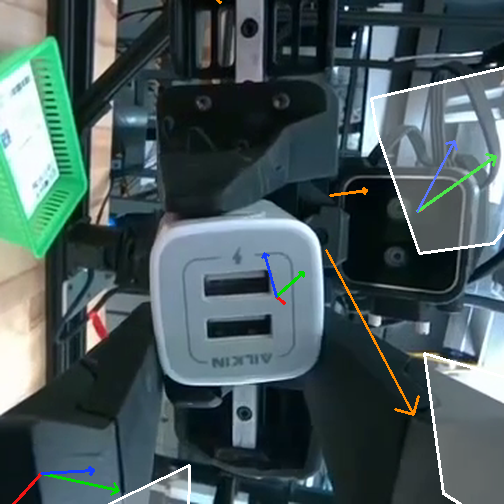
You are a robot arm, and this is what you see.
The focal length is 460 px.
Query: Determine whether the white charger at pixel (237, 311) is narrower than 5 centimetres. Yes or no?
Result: Yes
